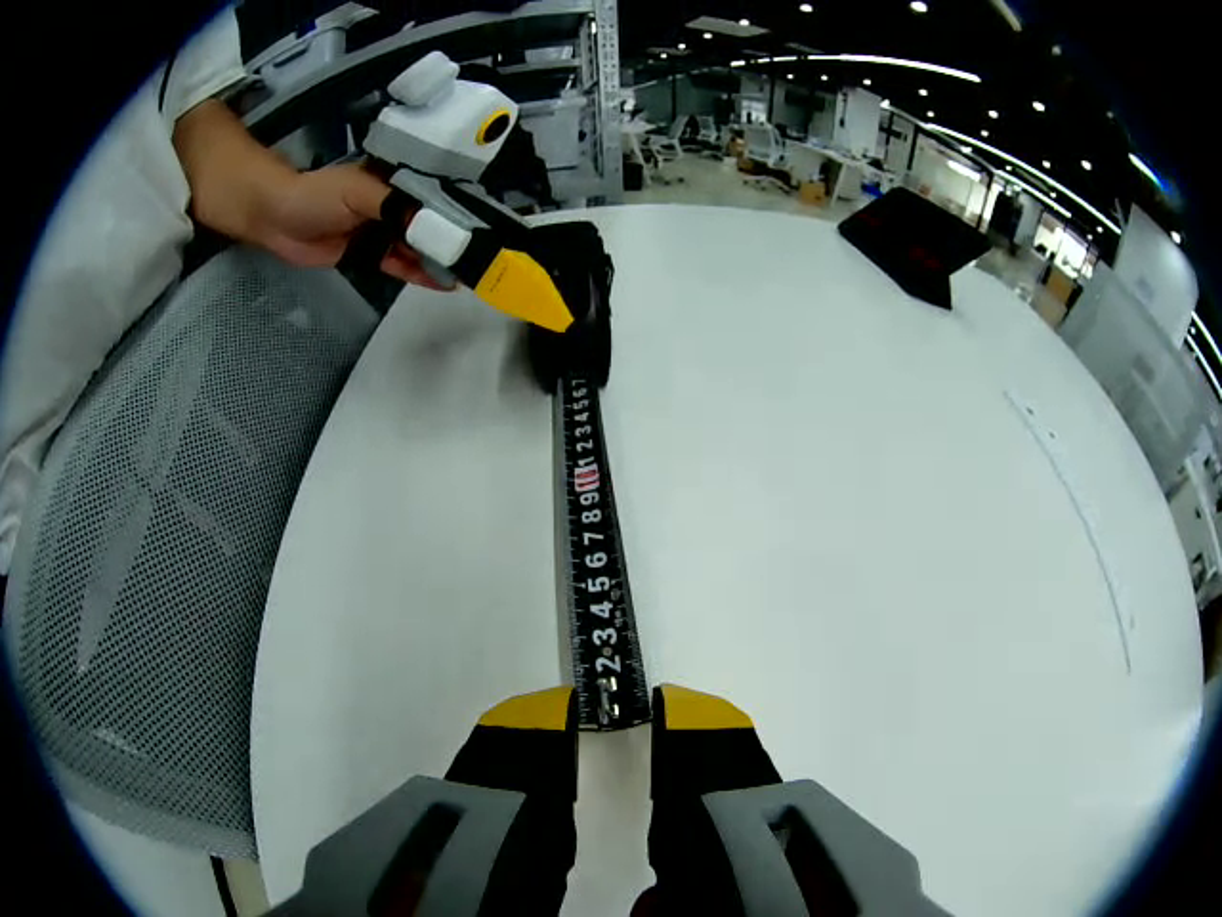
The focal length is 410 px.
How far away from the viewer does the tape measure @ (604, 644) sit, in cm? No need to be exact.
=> Estimated at 12 cm.
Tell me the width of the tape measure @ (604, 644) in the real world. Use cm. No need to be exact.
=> Approximately 2 cm.
